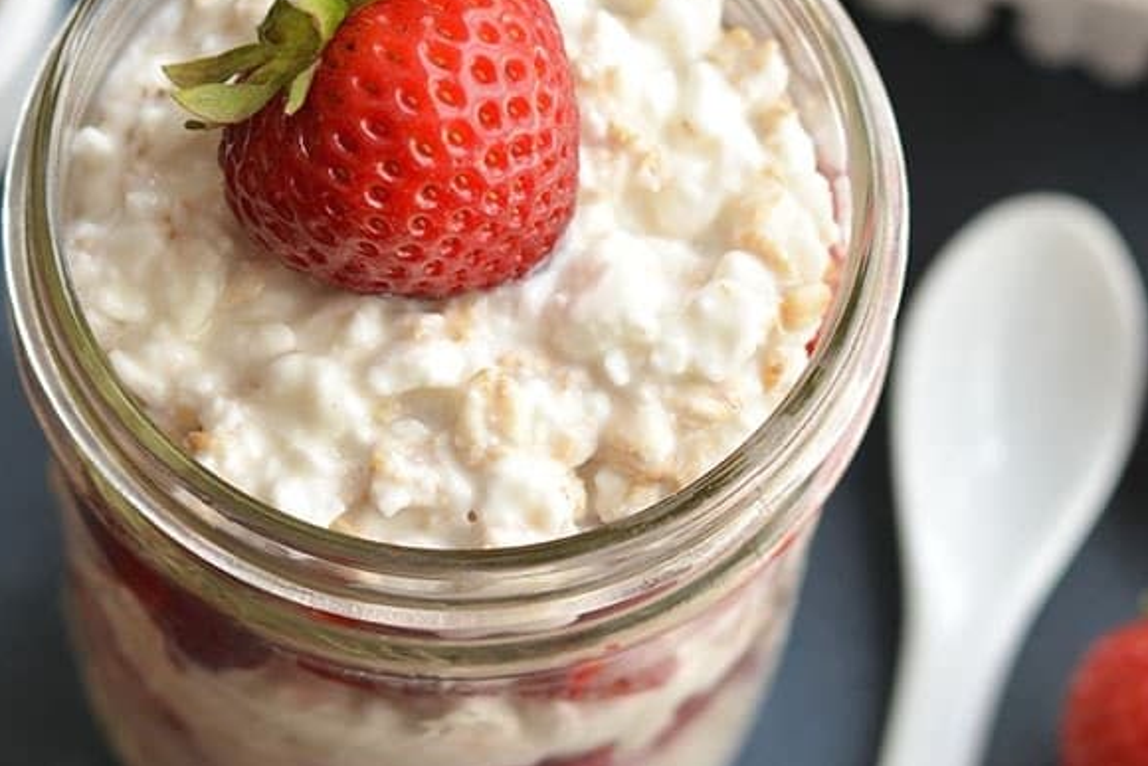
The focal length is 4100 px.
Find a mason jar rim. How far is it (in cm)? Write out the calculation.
Location: (521, 569)
Edge pixels: (16, 339), (899, 222)
Size in pixels = √((899 - 16)² + (339 - 222)²) = 891 px
Physical size ≈ 7.7 cm
Distance = focal length · physical size / size in pixels = 4100 · 7.7 / 891 = 35.4 cm
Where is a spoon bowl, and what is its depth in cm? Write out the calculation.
Location: (1016, 404)
Edge pixels: (962, 618), (1063, 196)
Size in pixels = √((1063 - 962)² + (618 - 196)²) = 434 px
Physical size ≈ 4.9 cm
Distance = focal length · physical size / size in pixels = 4100 · 4.9 / 434 = 46.3 cm
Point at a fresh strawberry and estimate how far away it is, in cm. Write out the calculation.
Location: (396, 113)
Edge pixels: (274, 4), (545, 252)
Size in pixels = √((545 - 274)² + (252 - 4)²) = 367 px
Physical size ≈ 3.1 cm
Distance = focal length · physical size / size in pixels = 4100 · 3.1 / 367 = 34.6 cm
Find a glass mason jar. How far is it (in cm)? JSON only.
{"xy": [442, 648], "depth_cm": 35.3}
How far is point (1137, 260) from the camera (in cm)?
48.2
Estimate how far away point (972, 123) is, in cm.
48.9
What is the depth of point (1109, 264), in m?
0.468
